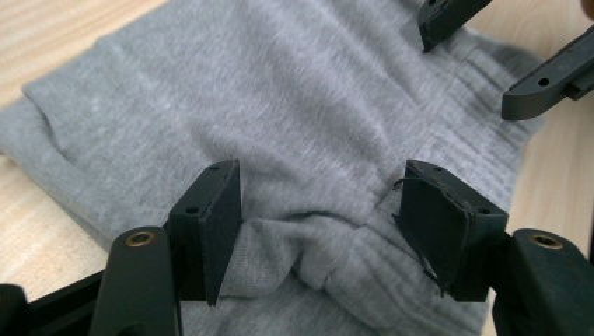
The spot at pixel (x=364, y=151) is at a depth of 115 millimetres.
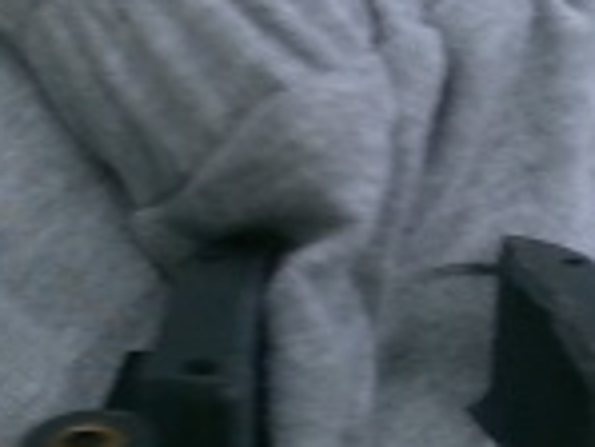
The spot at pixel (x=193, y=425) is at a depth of 69 millimetres.
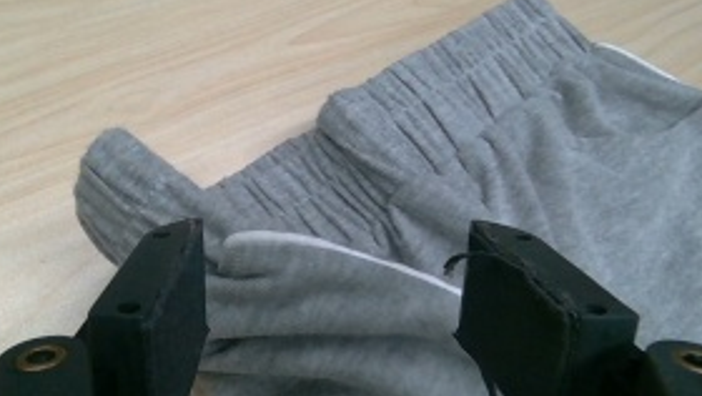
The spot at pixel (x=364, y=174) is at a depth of 192 millimetres.
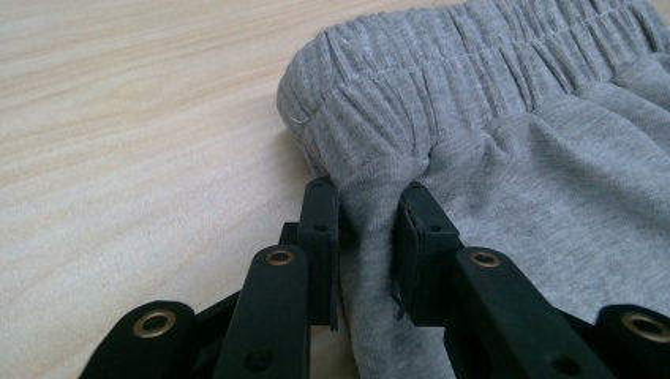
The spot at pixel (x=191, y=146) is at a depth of 121 millimetres.
